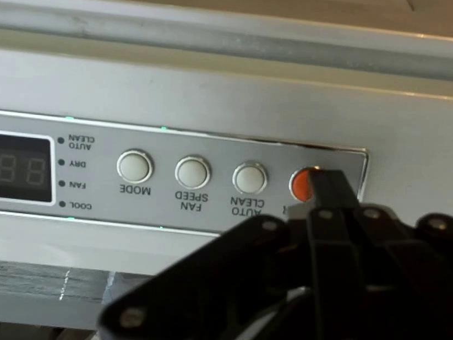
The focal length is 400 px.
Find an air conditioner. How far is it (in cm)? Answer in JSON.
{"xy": [209, 103], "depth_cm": 17.2}
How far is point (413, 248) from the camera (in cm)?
10.1
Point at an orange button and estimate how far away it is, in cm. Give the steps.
Position in the image: (300, 183)
Opposite edges: (298, 200), (305, 169)
Size in the image = √((305 - 298)² + (200 - 169)²) = 32 px
Real size ≈ 1.5 cm
Depth = focal length × real size / size in the image = 400 × 1.5 / 32 = 18.8 cm
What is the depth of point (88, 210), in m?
0.185
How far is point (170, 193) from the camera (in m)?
0.183
